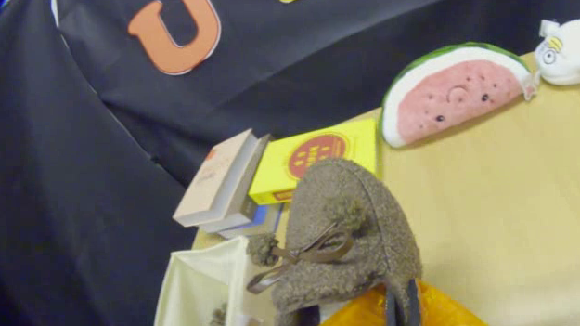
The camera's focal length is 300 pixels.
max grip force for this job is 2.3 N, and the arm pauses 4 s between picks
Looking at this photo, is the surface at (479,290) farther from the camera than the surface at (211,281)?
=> no
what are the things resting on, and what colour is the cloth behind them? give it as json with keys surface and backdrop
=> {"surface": "light wooden-looking table", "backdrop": "black cloth"}
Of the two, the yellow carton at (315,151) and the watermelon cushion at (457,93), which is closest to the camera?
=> Going with the watermelon cushion.
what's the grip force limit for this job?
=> 2.3 N
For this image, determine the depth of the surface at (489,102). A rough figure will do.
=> 42 centimetres from the camera.
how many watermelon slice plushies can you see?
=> there's just one watermelon slice plushie.
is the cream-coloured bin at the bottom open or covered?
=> open at the top
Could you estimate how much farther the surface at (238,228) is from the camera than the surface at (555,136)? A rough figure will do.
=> Something like 31 centimetres.
